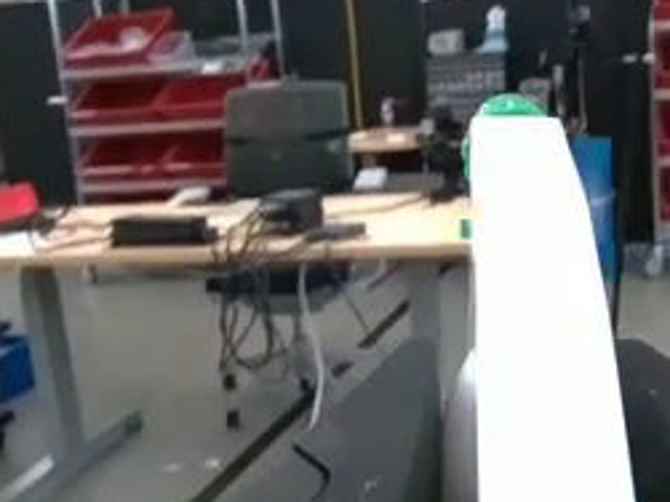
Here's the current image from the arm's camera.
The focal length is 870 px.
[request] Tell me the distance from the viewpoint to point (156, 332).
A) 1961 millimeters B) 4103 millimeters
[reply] B)
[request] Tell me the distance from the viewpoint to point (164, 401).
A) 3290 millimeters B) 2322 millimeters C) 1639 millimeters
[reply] A)
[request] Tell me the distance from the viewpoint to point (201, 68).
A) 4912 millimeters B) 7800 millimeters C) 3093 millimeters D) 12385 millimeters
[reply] A)
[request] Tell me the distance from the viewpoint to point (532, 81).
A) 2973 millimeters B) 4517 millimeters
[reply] B)
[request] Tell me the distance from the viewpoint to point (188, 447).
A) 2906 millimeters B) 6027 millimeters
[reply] A)
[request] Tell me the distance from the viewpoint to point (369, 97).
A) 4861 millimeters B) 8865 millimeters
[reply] A)
